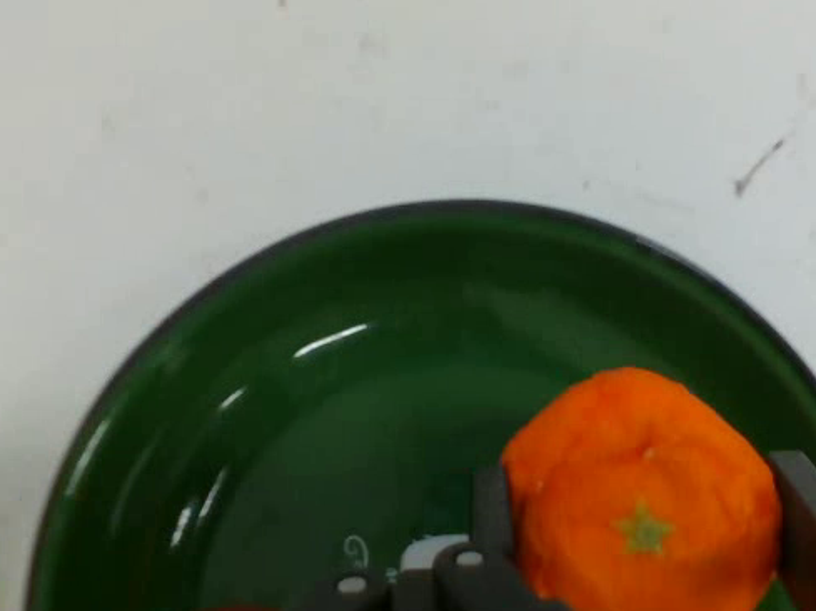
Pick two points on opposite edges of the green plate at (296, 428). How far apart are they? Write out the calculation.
Real size: about 20.0 cm
Opposite edges: (33, 566), (755, 315)
Apparent size = sqrt((755 - 33)^2 + (566 - 315)^2) = 764 px
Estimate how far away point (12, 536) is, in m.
0.30
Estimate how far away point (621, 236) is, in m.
0.28
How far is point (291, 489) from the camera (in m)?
0.29
